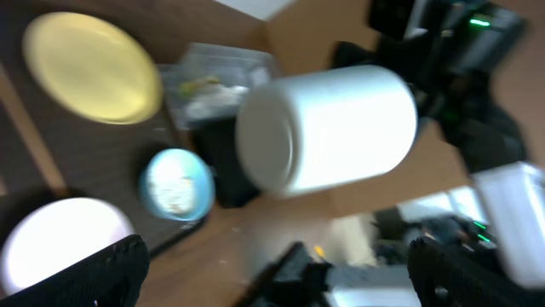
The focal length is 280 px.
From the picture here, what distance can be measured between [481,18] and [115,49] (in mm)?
506

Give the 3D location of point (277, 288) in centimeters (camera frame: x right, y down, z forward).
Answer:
(0.5, 27.2, 55.8)

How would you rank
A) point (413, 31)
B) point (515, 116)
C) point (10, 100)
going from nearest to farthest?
point (413, 31), point (10, 100), point (515, 116)

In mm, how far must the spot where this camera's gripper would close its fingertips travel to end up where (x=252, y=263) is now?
538

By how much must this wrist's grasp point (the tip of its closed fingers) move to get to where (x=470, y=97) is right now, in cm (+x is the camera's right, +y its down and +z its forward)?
(18.5, -8.7, 16.2)

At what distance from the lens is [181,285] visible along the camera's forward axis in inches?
17.53

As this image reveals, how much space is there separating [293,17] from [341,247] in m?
0.847

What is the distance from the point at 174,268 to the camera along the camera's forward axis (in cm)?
44.5

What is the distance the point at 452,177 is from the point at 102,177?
88.1 centimetres

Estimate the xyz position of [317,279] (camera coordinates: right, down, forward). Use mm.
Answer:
(78, 228, 502)

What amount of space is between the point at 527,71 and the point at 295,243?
2.452ft

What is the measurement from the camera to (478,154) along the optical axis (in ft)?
0.883

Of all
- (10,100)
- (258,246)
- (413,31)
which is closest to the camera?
(413,31)

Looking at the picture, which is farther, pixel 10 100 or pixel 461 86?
pixel 10 100

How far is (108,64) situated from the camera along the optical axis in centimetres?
45.0

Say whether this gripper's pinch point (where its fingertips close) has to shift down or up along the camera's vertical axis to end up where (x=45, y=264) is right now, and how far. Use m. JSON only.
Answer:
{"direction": "down", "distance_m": 0.093}

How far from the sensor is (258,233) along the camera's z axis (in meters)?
0.638

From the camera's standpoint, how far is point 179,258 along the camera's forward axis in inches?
17.94

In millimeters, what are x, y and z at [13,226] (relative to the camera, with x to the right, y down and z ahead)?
(-287, 79, 301)

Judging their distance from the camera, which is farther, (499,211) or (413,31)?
(499,211)

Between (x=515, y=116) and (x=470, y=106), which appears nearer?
(x=470, y=106)

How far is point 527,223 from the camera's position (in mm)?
282

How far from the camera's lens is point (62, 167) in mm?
357

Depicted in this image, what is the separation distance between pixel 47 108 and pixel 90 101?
56mm

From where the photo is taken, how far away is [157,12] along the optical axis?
0.593m

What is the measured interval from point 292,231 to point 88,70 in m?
0.586

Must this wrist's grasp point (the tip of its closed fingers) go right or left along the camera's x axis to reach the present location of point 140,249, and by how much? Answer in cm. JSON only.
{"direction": "left", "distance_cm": 4.6}
